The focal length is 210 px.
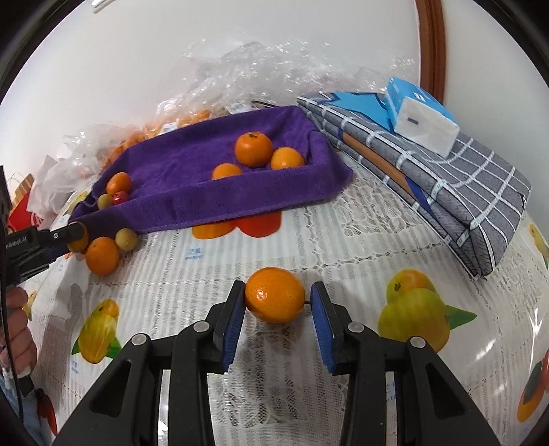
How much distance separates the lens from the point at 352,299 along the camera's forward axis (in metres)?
0.123

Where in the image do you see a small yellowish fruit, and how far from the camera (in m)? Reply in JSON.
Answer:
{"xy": [126, 240], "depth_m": 0.165}

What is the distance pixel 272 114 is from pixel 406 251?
272mm

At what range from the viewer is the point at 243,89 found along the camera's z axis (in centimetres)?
35.0

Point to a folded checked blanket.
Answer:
(463, 191)

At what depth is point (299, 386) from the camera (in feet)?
0.295

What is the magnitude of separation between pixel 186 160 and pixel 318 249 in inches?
9.27

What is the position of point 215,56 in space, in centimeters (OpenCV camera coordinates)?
(-14.0, -39.1, 32.9)

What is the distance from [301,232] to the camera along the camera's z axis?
0.544 feet

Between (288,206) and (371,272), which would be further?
(288,206)

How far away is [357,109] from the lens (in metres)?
0.249

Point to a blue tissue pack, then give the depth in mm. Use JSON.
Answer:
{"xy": [422, 113], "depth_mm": 179}

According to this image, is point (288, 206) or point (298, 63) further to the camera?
point (298, 63)

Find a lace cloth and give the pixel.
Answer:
(239, 253)

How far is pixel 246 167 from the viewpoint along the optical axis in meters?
0.223

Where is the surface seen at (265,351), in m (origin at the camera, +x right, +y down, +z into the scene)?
(-0.008, 0.067, 0.107)

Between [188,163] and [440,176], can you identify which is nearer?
[440,176]

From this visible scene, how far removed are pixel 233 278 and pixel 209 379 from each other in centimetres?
7.2

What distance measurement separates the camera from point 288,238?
0.163 metres

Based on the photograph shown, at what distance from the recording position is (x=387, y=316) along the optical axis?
0.363 feet
